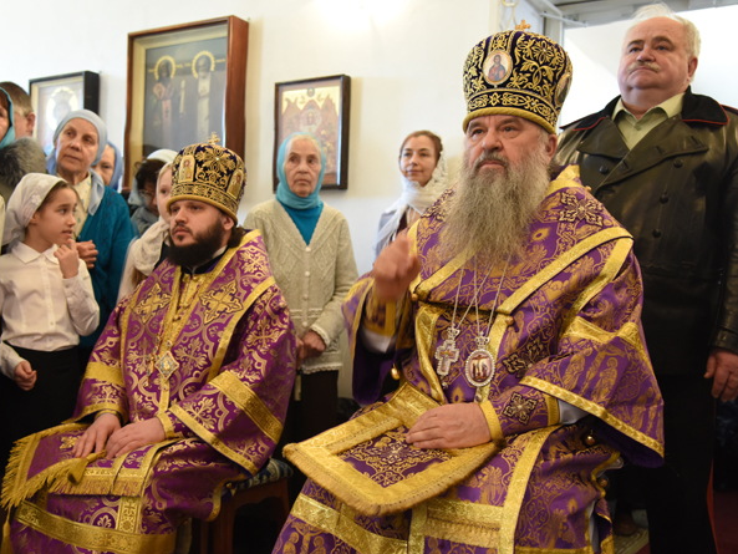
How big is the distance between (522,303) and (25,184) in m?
2.32

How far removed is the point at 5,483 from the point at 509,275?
6.50ft

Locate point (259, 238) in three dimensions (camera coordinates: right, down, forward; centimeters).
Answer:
(-50, -18, 332)

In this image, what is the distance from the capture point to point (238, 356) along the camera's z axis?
2988mm

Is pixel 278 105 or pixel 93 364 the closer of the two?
pixel 93 364

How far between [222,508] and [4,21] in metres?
6.21

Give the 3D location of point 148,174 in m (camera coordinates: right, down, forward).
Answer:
(-1.39, -0.64, 4.55)

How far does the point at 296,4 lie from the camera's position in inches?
219

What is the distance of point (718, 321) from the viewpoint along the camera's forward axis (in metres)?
2.60

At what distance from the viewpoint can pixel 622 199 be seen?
2.76m

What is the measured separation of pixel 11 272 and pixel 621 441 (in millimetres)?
2563

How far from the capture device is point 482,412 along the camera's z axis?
208 cm

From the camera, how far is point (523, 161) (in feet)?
7.75

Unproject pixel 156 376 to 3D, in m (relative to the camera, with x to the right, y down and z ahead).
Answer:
(-0.87, 0.41, 2.95)

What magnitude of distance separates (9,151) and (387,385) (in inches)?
90.4

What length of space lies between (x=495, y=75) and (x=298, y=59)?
3.46 m

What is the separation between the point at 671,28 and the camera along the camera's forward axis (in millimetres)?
2825

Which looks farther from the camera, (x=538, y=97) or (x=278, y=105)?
(x=278, y=105)

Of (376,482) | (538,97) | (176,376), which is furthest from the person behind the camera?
(176,376)

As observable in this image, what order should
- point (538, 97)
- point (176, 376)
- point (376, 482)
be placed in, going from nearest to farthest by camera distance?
point (376, 482)
point (538, 97)
point (176, 376)

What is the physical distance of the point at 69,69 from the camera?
6670mm

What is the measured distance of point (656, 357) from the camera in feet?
8.61

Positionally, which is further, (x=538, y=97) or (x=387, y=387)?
(x=387, y=387)
